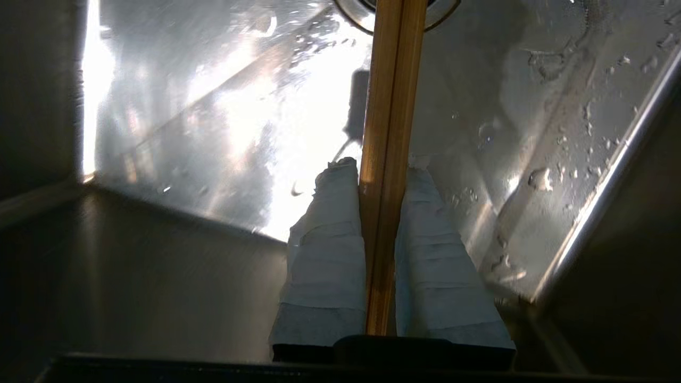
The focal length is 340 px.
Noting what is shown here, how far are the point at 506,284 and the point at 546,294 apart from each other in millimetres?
36

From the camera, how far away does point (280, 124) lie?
32.1 centimetres

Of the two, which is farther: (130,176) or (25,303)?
(130,176)

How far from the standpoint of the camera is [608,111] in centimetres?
29.1

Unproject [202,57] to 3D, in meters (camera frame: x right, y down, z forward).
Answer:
(-0.124, -0.119, 0.304)

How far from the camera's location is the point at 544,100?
0.301m

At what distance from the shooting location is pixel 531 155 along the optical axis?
1.022 ft

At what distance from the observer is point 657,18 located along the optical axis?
0.884ft

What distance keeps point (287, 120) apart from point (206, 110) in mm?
77

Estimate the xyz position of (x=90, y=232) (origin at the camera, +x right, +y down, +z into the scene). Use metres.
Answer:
(-0.219, 0.035, 0.295)

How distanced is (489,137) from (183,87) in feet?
0.933

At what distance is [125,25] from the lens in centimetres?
29.6

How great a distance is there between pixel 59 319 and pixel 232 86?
218mm

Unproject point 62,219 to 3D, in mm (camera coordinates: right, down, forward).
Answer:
(-244, 24, 296)

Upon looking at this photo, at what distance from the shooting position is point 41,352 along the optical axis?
0.210 metres

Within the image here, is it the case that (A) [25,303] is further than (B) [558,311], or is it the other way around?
(B) [558,311]

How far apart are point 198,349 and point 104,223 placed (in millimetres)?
158

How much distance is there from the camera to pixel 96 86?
1.034 feet

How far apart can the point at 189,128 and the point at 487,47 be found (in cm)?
28.0

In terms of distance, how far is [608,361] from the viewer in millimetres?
258
